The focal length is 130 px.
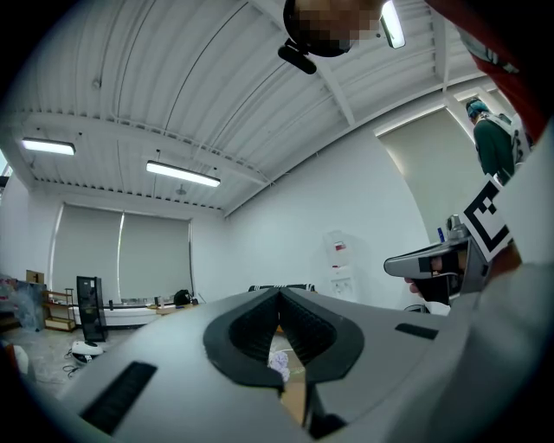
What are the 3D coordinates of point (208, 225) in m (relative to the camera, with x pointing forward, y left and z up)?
(3.296, 1.864, -0.087)

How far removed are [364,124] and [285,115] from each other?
125.9 cm

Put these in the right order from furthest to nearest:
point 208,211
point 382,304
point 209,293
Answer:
1. point 208,211
2. point 209,293
3. point 382,304

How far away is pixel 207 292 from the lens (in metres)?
2.838

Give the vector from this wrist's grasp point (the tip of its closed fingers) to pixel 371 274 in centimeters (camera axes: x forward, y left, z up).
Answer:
(131.2, -121.4, -62.9)

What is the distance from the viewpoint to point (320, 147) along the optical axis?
1.883 metres

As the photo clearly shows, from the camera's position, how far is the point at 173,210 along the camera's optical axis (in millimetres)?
2754

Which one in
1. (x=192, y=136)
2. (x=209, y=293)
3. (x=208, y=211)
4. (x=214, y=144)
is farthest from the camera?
(x=208, y=211)

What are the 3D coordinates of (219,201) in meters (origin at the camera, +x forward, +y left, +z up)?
(3.484, 1.627, 0.591)

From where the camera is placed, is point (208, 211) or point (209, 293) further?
point (208, 211)

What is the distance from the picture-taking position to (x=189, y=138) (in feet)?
5.096

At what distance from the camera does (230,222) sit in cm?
374.0

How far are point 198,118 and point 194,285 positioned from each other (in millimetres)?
3385

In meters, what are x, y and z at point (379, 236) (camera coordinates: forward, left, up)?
(1.417, -1.295, -0.184)

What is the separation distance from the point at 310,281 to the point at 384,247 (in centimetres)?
120.8

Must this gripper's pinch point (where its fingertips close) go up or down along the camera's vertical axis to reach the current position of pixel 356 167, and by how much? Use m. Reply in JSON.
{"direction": "up", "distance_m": 0.851}

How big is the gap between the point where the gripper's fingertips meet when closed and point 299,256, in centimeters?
215.7

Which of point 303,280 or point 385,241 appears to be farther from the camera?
point 303,280

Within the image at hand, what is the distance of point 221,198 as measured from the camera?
3.447m

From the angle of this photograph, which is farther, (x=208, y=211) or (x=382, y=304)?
(x=208, y=211)

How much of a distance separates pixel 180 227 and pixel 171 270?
106.9 centimetres

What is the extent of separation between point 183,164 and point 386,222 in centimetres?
341.0

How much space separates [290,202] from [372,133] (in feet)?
5.796

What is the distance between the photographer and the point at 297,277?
2.146m

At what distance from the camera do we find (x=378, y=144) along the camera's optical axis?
1.434m

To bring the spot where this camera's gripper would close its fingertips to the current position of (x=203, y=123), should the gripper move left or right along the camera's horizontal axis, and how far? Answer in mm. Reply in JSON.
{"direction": "left", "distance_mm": 1041}

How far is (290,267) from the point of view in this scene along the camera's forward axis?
2256mm
